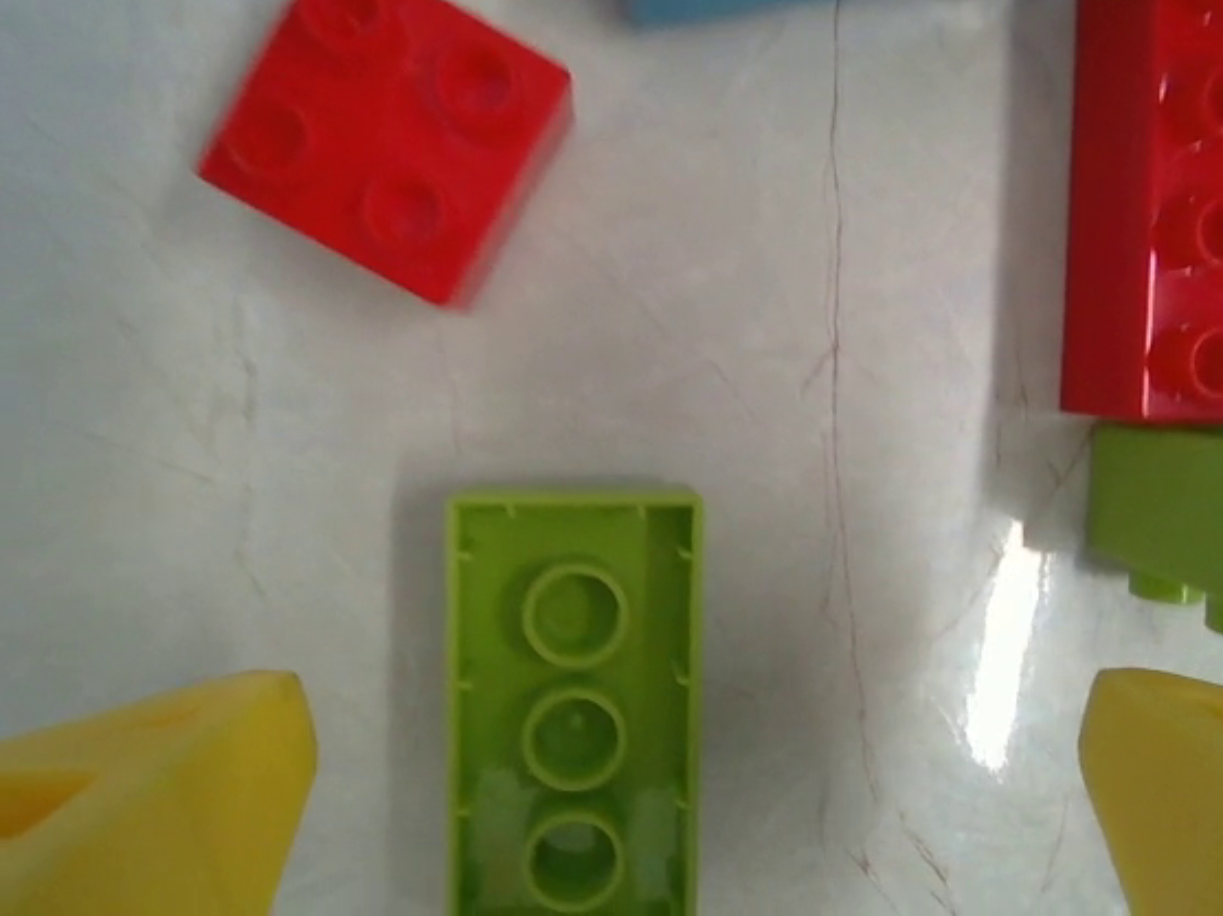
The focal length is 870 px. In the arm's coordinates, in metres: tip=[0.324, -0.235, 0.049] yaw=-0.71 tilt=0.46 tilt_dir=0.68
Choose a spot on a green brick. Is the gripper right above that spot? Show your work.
Green brick: at (576, 708)
Where the gripper would land: (685, 669)
Gap right in the image: about -0.013 m
Gap up in the image: about -0.005 m
Image right, in the arm's axes = (cos(yaw), sin(yaw)) = (cos(-0.71), sin(-0.71)) = (0.758, -0.652)
Image up, in the arm's axes = (-sin(yaw), cos(yaw)) = (0.652, 0.758)
Move = gap right * image right + gap up * image up = -0.013 * (0.758, -0.652) + (-0.005) * (0.652, 0.758) = (-0.013, 0.005) m
Goal = tip + move = (0.324, -0.235) + (-0.013, 0.005) = (0.311, -0.230) m
Distance to move = sqrt((-0.013)^2 + 0.005^2) = 0.014 m
Lined up (within 0.02 m)? 0.014 < 0.02, so yes
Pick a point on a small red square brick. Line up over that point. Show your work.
Small red square brick: at (389, 119)
Where the gripper would land: (685, 669)
Gap right in the image: about -0.033 m
Gap up in the image: about 0.066 m
Image right, in the arm's axes = (cos(yaw), sin(yaw)) = (cos(-0.71), sin(-0.71)) = (0.758, -0.652)
Image up, in the arm's axes = (-sin(yaw), cos(yaw)) = (0.652, 0.758)
Move = gap right * image right + gap up * image up = -0.033 * (0.758, -0.652) + 0.066 * (0.652, 0.758) = (0.018, 0.072) m
Goal = tip + move = (0.324, -0.235) + (0.018, 0.072) = (0.342, -0.163) m
Distance to move = sqrt(0.018^2 + 0.072^2) = 0.074 m
Lined up before moving (within 0.02 m)? 0.074 >= 0.02, so no
